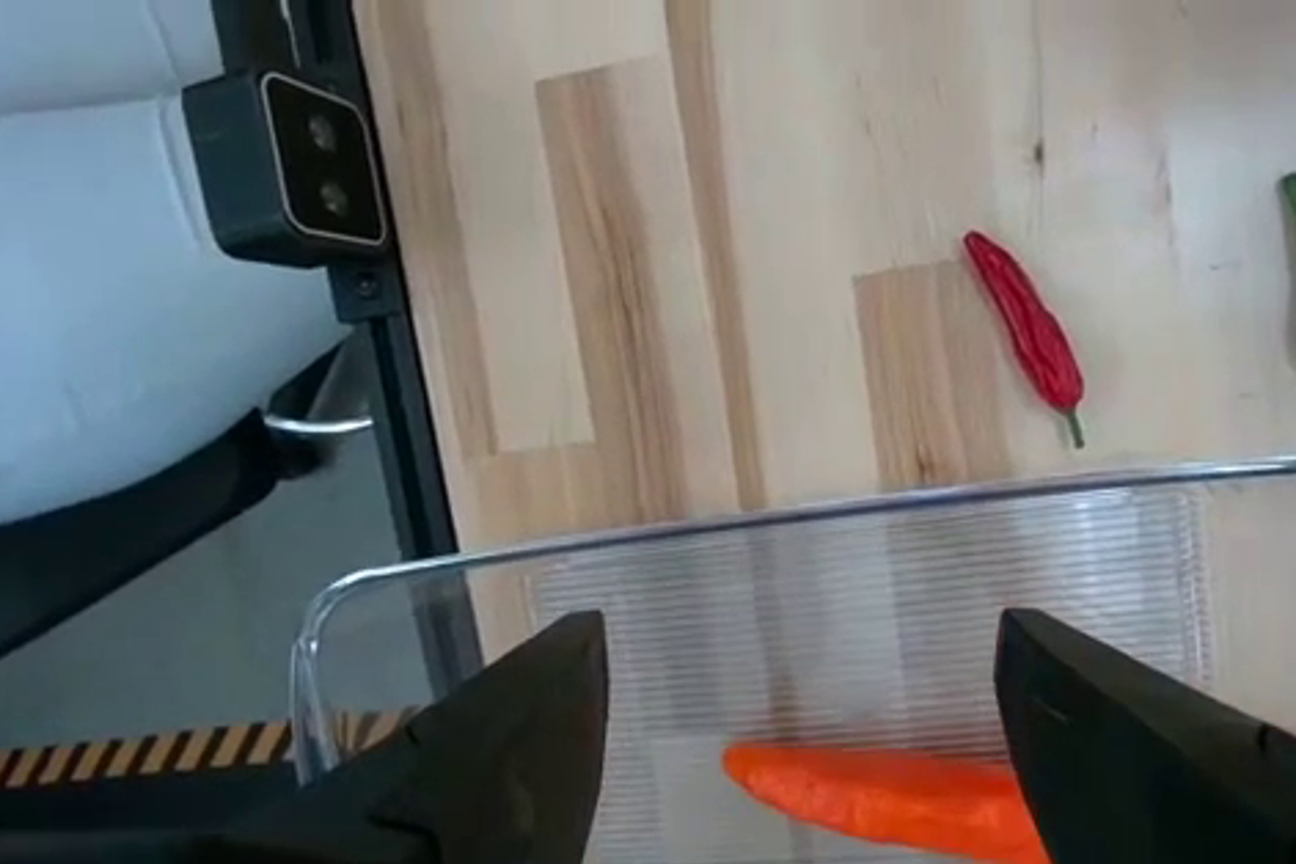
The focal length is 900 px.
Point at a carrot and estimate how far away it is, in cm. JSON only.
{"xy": [903, 799], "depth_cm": 27.3}
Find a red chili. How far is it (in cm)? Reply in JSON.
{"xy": [1035, 334], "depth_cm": 25.0}
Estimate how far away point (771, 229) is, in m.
0.267
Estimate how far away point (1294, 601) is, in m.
0.257
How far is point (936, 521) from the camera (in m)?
0.272
